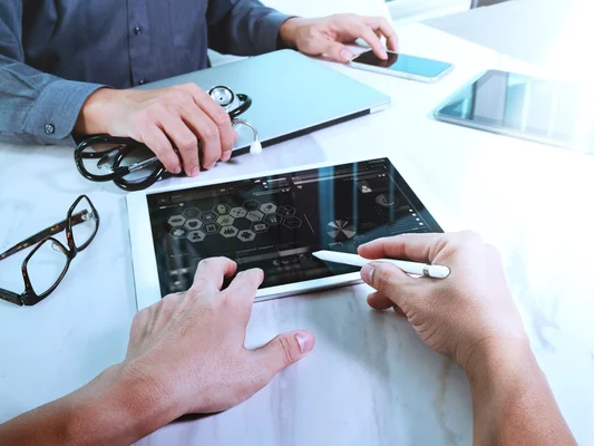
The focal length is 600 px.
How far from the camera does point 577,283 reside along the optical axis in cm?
61

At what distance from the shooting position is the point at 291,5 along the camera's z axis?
1594mm

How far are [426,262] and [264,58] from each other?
633 millimetres

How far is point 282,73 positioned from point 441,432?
720 mm

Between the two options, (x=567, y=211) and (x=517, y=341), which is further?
(x=567, y=211)

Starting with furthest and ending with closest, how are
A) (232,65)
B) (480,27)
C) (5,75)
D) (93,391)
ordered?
(480,27), (232,65), (5,75), (93,391)

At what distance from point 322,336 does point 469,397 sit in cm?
14

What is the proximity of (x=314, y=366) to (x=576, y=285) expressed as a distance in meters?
0.29

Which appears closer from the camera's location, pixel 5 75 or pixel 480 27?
pixel 5 75

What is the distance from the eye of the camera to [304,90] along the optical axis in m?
0.96

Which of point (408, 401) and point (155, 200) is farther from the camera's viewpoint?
point (155, 200)

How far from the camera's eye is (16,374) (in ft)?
1.77

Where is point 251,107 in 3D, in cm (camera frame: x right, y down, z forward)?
(-7, -18, 92)

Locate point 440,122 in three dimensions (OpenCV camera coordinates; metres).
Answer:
(0.22, -0.16, 0.93)

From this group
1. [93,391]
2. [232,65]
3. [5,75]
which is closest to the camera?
[93,391]

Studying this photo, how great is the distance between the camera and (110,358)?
21.6 inches

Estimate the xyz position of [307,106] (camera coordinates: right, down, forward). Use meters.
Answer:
(0.02, -0.18, 0.92)

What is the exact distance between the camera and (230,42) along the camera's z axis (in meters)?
1.41

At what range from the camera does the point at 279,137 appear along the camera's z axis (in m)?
0.87

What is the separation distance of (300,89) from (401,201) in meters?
0.33

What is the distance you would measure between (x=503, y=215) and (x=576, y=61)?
0.68m

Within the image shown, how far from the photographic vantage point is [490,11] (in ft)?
5.03

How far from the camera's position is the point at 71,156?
2.87ft
